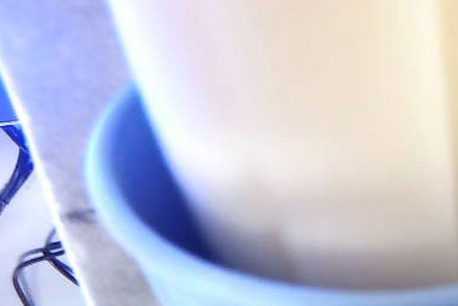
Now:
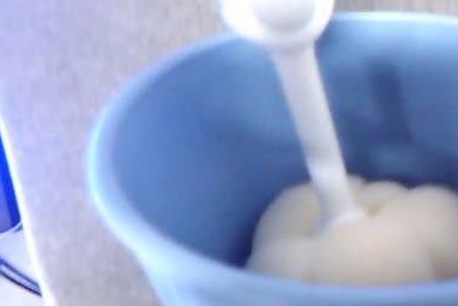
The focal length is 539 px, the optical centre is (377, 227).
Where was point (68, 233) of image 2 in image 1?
[31, 29]
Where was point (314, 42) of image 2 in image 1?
out of view
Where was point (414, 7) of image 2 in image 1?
out of view
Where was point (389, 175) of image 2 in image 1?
out of view
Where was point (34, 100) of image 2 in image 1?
out of view
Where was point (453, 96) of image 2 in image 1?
out of view
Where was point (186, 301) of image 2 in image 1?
on the gripper
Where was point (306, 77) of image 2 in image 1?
out of view
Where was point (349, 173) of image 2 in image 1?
out of view
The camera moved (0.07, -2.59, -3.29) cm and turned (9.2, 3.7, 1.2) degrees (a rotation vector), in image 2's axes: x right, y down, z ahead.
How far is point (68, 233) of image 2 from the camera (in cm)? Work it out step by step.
Match in image 1: (31, 29)
Lens distortion: small
Corrected for the turn = (31, 29) rotated by (-9.2, -3.7, -1.2) degrees = (-7, 124)
Shift in y = 124 - 233 = -109 px
Pixels from centre = 124 - 227 = -103 px
Depth = (focal length · move down - pixels from centre · move ahead) / shift = (539 · (-2.59) - (-103) · (-3.29)) / (-109) = (-1396.01 - 338.87) / (-109) = -1734.88 / (-109) = 15.9 cm
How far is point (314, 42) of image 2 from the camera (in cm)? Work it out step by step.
Match in image 1: out of view, so can't triangulate
Depth ≈ 10.6 cm
